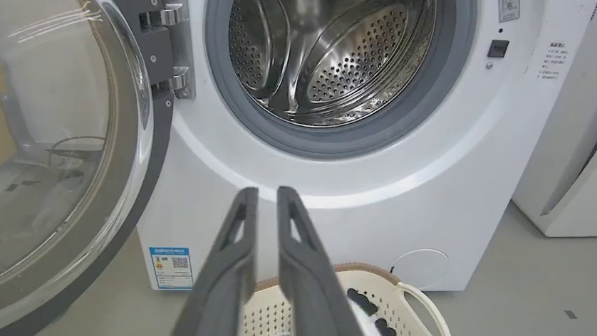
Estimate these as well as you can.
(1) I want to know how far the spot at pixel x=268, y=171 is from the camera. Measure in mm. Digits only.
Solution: 536
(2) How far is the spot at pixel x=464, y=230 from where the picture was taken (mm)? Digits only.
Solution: 605
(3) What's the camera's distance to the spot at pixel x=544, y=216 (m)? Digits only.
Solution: 0.886
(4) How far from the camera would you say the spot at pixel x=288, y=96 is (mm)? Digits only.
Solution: 869
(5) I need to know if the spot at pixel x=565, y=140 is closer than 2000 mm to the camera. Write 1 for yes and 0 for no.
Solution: 1
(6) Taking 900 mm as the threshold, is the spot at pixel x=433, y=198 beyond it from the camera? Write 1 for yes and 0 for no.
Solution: 0
